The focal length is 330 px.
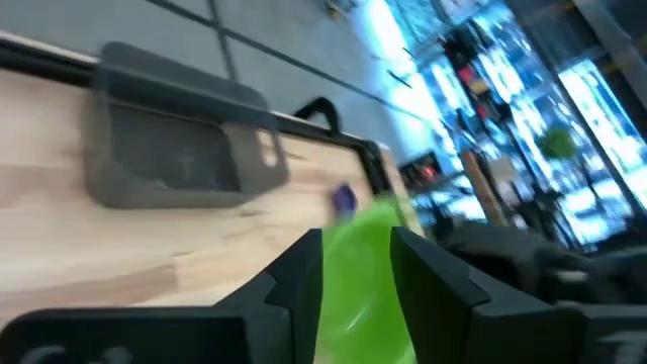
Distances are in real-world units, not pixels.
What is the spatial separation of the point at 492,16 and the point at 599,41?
1.095m

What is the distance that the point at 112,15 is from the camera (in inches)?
53.67

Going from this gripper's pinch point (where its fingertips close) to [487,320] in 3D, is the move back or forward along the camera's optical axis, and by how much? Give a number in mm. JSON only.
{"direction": "back", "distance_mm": 56}

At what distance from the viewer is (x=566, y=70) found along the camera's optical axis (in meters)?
3.365

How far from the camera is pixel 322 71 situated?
9.311ft

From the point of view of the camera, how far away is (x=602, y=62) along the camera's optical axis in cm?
321.6

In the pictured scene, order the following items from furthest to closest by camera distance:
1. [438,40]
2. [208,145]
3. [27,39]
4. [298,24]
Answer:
[438,40] > [298,24] > [208,145] > [27,39]

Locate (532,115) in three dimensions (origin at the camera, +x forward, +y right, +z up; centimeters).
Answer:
(346.2, 219.6, 73.7)

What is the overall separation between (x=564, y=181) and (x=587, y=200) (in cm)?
26.1

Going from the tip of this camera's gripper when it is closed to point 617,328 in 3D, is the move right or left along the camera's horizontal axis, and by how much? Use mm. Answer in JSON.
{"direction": "right", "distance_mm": 22}

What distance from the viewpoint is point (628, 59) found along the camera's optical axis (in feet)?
10.226

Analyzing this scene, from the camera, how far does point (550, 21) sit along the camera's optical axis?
347.4 centimetres

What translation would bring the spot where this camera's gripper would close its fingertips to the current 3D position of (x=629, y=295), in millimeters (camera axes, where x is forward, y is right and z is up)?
(88, 175, -49)

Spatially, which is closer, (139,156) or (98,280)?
(98,280)

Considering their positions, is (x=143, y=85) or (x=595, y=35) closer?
(x=143, y=85)

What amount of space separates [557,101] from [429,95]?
1.345m

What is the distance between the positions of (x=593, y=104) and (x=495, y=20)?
140.9 centimetres

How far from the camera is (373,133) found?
120.51 inches

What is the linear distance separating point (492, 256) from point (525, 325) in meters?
0.162

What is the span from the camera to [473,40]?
3.828 meters

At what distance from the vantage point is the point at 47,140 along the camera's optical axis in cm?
29.1

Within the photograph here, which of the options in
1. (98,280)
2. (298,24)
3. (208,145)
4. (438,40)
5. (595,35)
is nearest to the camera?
(98,280)

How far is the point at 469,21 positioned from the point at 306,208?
4244mm

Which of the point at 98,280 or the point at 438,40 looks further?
the point at 438,40

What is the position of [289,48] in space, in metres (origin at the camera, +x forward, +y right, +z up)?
(2.504, -0.283, 1.050)

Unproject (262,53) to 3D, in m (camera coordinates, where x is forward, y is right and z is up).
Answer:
(2.194, -0.431, 0.886)

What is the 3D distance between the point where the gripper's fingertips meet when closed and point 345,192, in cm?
52.4
